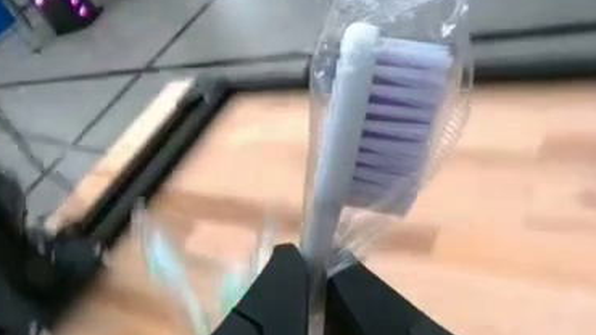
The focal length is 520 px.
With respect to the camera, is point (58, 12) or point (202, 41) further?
point (58, 12)

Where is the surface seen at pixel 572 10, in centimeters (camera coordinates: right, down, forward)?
(106.5, -61.1, 211.0)

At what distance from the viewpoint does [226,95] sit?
771 mm

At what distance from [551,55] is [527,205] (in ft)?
0.616

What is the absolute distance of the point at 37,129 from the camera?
3451 mm

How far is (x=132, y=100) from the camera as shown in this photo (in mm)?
3169

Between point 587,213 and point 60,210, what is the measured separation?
2.128 ft

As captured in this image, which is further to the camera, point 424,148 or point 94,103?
point 94,103

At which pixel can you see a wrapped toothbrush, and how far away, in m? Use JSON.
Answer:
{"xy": [368, 113], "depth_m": 0.091}

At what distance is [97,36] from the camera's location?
14.699ft

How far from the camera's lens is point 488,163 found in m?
0.483

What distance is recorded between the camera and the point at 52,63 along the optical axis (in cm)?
443.1

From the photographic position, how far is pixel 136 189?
0.667 meters

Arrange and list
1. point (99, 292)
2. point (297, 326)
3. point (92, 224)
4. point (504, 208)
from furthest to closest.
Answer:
point (92, 224) > point (99, 292) > point (504, 208) > point (297, 326)

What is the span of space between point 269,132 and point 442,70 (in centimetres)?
58.1

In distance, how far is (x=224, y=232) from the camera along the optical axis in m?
0.559

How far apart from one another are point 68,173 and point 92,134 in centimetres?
34.6

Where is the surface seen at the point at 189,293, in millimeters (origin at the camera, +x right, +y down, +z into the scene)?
(-109, 126, 512)
